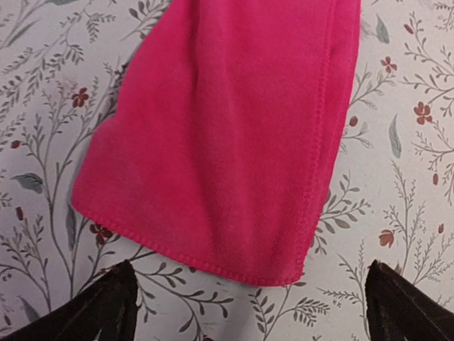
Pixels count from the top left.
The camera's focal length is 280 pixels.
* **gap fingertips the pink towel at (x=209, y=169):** 7 centimetres
